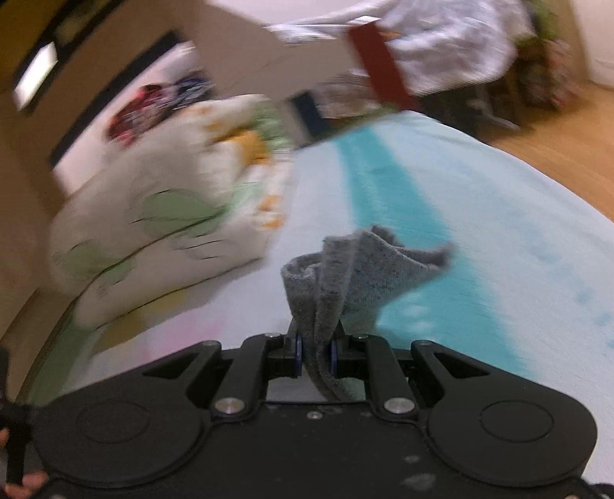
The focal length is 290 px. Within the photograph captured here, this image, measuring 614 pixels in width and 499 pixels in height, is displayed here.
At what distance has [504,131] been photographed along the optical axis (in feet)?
3.86

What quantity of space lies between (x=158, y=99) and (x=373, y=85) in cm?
120.6

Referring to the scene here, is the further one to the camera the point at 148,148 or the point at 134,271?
the point at 134,271

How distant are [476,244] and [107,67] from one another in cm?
121.5

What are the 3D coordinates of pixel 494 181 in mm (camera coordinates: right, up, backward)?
(258, 97, -328)

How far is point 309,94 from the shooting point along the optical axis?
2.635ft

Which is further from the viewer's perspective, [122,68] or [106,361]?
[122,68]

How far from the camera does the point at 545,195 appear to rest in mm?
256

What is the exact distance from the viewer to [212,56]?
0.71 metres

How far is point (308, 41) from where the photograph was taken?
1.01 m

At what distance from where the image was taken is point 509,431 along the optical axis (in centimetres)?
3.9

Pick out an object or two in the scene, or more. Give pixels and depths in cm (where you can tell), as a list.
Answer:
- pants [346,269]
- wooden floor [559,153]
- folded floral quilt [165,215]: 43.8 cm

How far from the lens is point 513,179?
0.31 m

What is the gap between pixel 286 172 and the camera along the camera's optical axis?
0.70 m

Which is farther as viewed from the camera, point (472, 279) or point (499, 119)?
point (499, 119)

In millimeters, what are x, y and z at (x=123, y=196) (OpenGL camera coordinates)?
(-322, 94, -425)

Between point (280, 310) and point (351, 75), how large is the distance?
44.67 inches

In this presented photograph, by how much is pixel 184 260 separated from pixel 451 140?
55.4 cm
